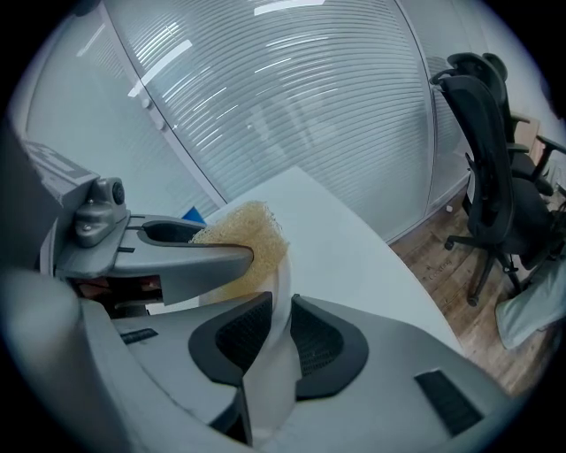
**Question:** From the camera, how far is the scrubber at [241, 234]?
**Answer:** 0.102 m

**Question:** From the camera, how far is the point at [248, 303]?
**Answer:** 0.082 m

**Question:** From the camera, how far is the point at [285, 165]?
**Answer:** 0.437 m

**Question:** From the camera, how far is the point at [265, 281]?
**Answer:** 0.123 m

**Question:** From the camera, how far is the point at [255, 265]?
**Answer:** 0.115 m

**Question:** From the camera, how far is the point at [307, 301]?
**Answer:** 0.091 m

